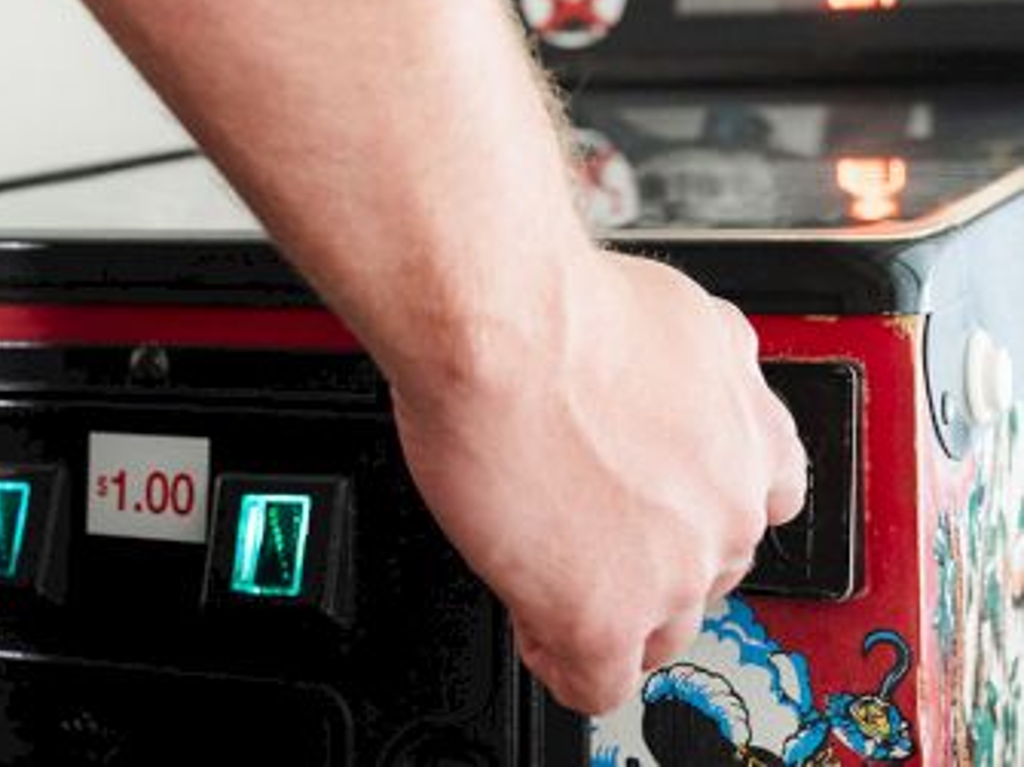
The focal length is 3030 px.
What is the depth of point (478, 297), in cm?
101.8
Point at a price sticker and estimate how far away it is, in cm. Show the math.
Location: (148, 487)
Edge pixels: (90, 478), (206, 496)
Apparent size = √((206 − 90)² + (496 − 478)²) = 117 px
Actual size ≈ 5.0 cm
Depth = focal length × actual size ÷ apparent size = 3030 × 5.0 ÷ 117 = 129.5 cm
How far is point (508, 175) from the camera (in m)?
1.023
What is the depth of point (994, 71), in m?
1.895
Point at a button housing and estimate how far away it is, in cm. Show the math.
Location: (282, 545)
Edge pixels: (209, 542), (353, 551)
Apparent size = √((353 − 209)² + (551 − 542)²) = 144 px
Actual size ≈ 6.0 cm
Depth = focal length × actual size ÷ apparent size = 3030 × 6.0 ÷ 144 = 126.2 cm
